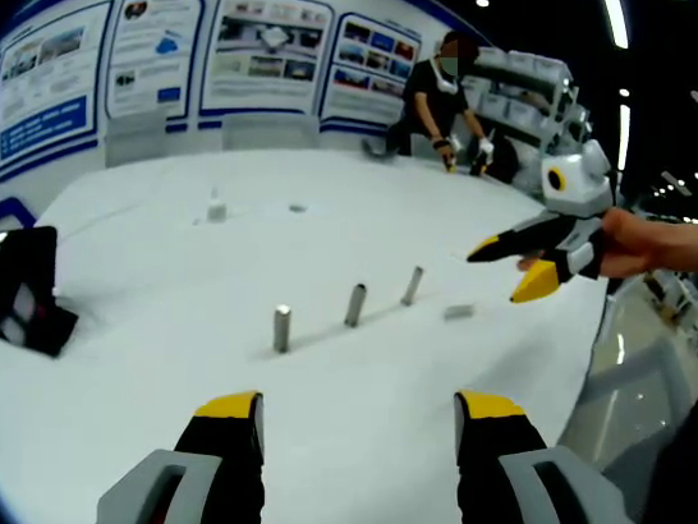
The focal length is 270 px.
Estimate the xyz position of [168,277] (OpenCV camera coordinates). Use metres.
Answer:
(-0.248, 0.020, 0.312)

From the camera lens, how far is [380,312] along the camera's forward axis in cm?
34.4

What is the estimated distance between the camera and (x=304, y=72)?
1.792 m

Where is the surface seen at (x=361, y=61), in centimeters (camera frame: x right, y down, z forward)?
(9.8, -179.5, 195.1)

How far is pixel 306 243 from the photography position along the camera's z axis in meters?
0.448

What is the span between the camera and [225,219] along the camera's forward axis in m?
0.467

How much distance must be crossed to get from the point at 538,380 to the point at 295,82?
2329 mm

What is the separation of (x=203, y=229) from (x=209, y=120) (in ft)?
5.814

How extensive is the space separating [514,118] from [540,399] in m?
2.607

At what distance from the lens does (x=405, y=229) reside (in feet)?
1.880

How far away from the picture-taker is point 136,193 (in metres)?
0.507

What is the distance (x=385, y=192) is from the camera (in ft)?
2.487

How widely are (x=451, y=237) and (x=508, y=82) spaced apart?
2.709 meters

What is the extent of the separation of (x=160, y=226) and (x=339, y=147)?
2252 millimetres

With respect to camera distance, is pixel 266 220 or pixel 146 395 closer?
pixel 146 395

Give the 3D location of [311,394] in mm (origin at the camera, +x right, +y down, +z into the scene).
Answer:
(-36, 123, 231)

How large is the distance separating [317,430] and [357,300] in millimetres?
143

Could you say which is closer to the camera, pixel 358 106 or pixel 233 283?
pixel 233 283

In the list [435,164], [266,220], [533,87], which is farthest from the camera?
[533,87]

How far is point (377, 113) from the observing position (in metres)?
2.372

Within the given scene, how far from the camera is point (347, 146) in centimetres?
243.8

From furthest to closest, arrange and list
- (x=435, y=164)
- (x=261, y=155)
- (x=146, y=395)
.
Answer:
(x=435, y=164), (x=261, y=155), (x=146, y=395)
